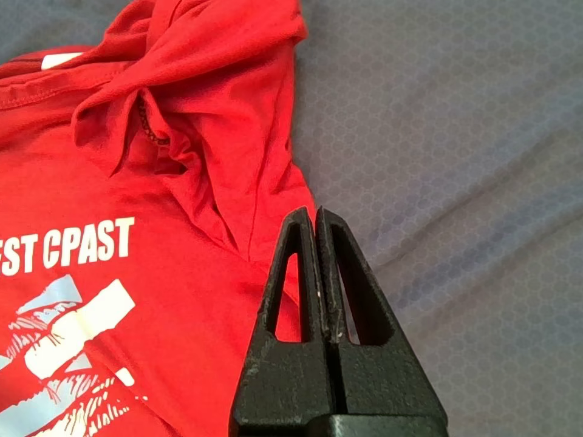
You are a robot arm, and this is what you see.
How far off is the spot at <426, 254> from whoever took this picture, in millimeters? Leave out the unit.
229
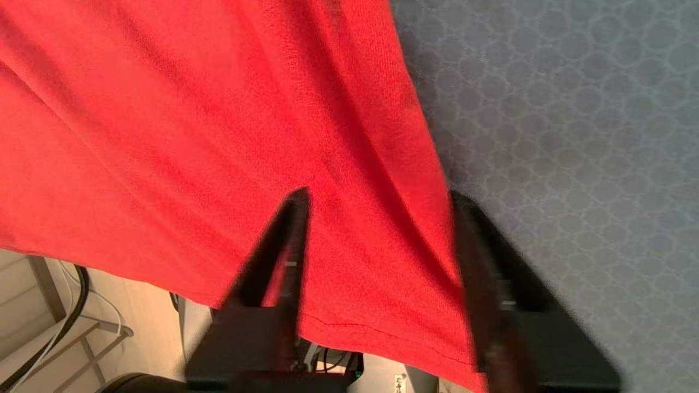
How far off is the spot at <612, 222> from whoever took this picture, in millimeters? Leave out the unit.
109
